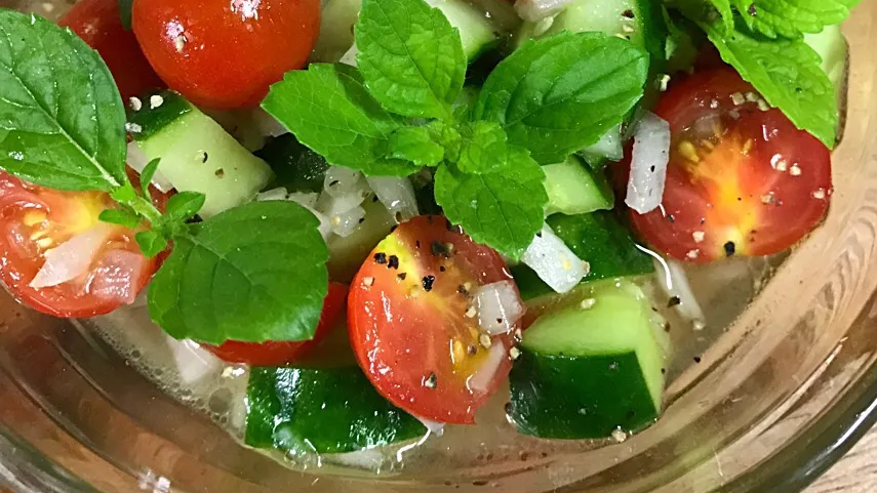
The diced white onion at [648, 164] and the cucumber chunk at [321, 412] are 5.2 cm apart.
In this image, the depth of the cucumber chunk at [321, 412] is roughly 22.0 cm.
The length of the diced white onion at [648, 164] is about 1.3 cm.
